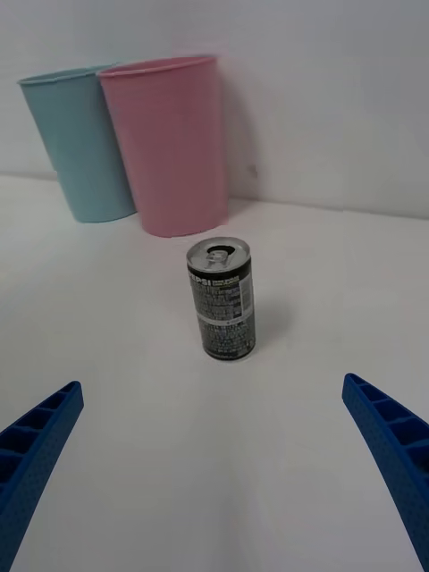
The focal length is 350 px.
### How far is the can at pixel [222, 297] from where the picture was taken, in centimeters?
27.9 cm.

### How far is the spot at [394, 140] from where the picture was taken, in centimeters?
46.1 cm.

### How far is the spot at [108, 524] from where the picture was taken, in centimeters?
22.4 cm.

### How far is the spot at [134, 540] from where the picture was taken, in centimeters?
21.5 cm.

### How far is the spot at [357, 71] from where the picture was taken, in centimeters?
43.6 cm.

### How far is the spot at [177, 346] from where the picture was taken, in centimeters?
34.6 cm.

